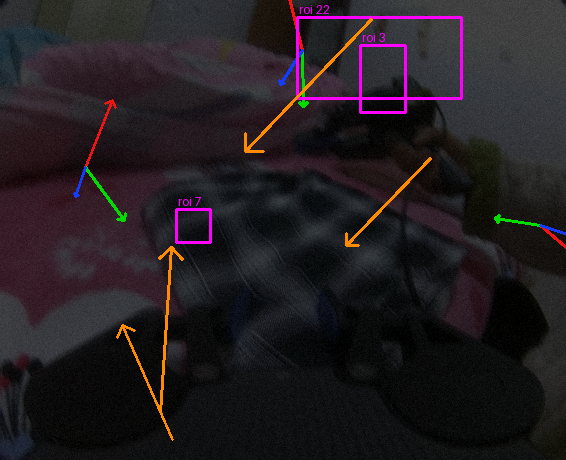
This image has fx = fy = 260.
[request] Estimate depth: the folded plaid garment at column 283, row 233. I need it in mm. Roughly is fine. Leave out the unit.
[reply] 204
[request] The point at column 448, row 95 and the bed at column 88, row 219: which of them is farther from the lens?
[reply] point at column 448, row 95
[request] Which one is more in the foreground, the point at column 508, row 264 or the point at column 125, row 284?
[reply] point at column 125, row 284
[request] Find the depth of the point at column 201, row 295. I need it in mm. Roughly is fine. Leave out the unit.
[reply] 138
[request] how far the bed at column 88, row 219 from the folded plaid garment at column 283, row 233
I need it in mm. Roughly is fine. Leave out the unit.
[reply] 210
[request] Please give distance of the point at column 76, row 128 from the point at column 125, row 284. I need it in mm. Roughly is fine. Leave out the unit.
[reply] 354
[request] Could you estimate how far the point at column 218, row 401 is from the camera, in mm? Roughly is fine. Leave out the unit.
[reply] 50
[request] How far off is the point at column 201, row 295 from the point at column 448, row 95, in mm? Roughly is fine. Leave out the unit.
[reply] 1740
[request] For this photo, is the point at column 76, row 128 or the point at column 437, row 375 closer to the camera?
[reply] point at column 437, row 375
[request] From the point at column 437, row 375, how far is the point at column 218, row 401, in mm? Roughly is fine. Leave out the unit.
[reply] 54
